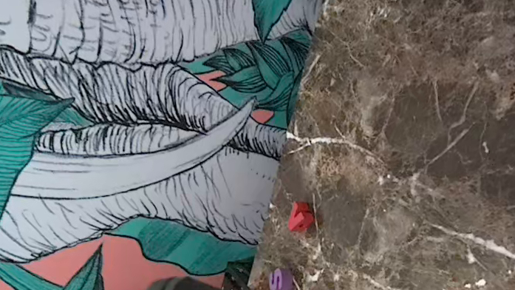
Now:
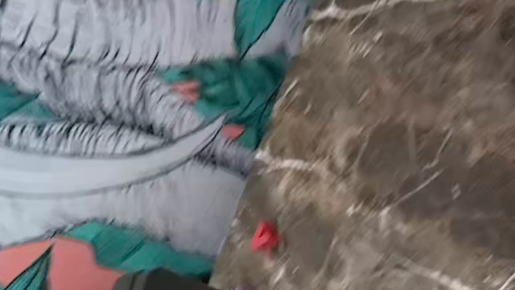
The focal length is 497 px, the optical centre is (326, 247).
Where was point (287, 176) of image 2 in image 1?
[317, 153]
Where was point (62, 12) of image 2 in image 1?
[87, 17]
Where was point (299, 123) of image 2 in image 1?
[325, 97]
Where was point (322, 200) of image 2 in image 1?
[352, 174]
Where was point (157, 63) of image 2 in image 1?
[182, 55]
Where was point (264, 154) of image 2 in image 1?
[294, 133]
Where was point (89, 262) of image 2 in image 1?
[137, 257]
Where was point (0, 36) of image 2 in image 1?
[32, 48]
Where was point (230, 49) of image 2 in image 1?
[253, 32]
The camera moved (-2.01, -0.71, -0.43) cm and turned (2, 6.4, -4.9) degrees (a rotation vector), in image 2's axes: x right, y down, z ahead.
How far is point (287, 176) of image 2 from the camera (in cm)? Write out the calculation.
Match in image 1: (317, 153)
Lens distortion: small, but non-square pixels can throw off triangulation
Estimated depth ≈ 54.6 cm
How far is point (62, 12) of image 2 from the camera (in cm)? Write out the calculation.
Match in image 1: (87, 17)
Lens distortion: small, but non-square pixels can throw off triangulation
Estimated depth ≈ 46.9 cm
